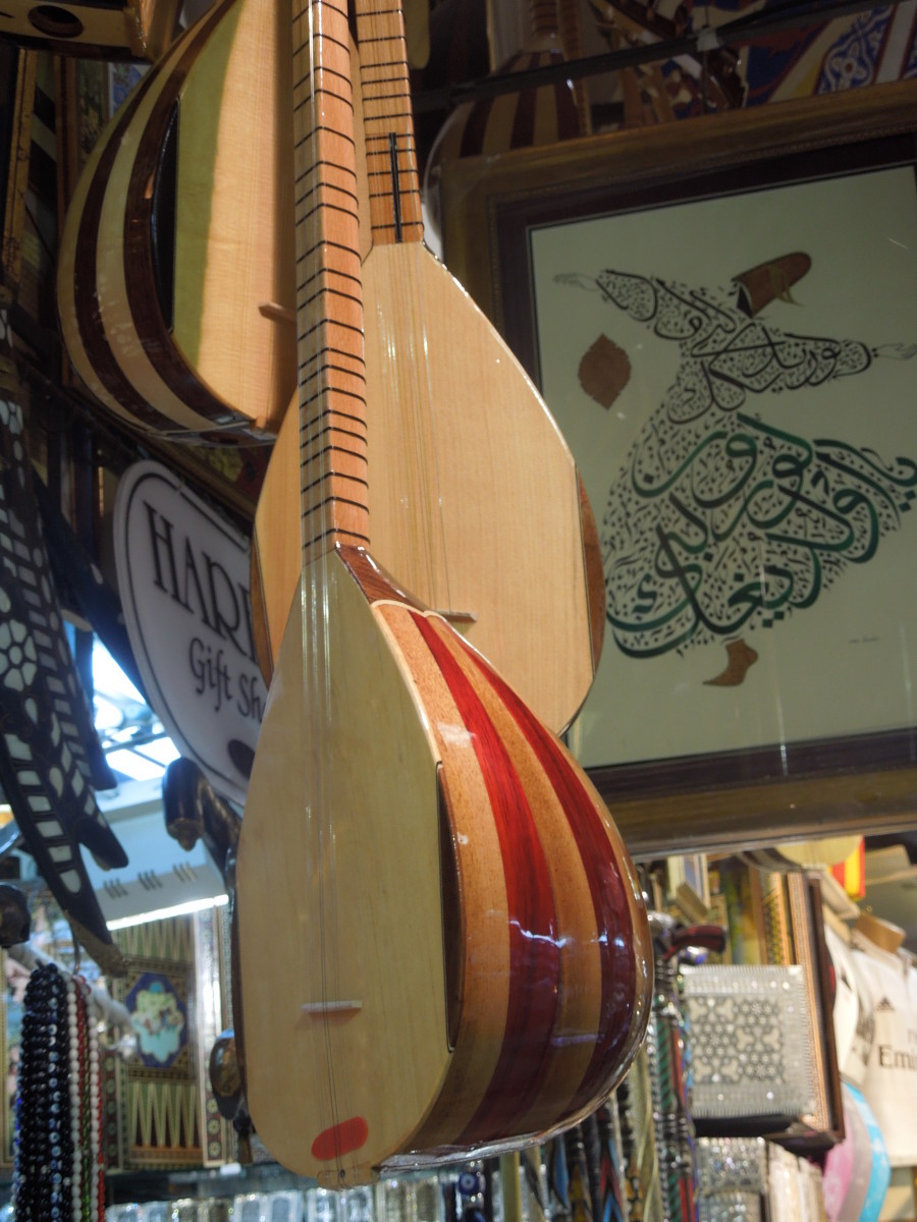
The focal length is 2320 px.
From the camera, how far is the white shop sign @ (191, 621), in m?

roughly 2.32 m

